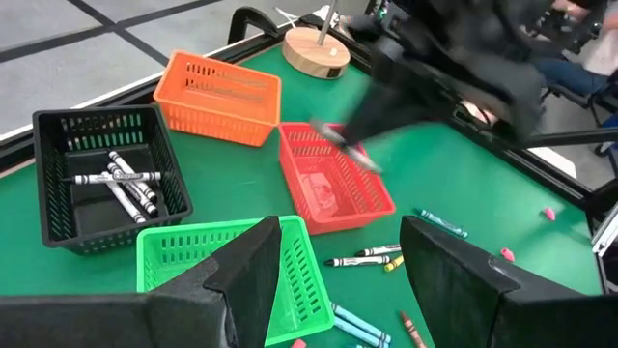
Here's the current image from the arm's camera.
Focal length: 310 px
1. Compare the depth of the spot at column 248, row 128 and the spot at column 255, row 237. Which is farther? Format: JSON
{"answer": "spot at column 248, row 128"}
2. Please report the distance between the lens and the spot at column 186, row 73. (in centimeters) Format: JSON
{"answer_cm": 45.2}
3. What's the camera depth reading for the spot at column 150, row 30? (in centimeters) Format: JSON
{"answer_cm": 176.9}
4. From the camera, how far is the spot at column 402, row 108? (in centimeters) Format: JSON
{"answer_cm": 24.6}
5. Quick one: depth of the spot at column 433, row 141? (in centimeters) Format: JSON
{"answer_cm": 64.1}
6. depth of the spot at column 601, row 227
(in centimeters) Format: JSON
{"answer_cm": 60.2}
